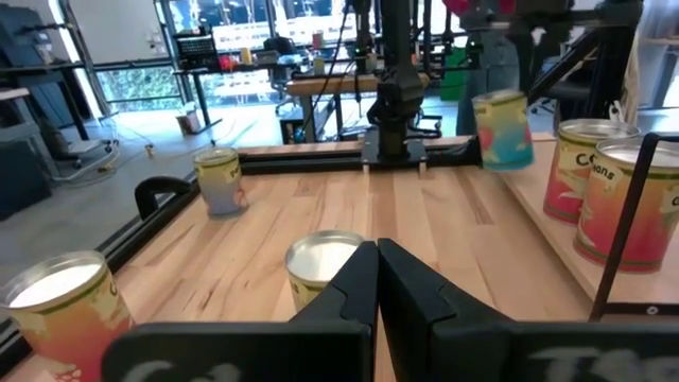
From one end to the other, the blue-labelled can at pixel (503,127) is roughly 10.6 cm.
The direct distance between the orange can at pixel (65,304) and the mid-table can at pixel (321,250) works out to 19.2 cm.
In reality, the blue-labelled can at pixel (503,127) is 6.2 cm wide.
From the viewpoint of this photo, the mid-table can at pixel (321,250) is 27.4 cm away.
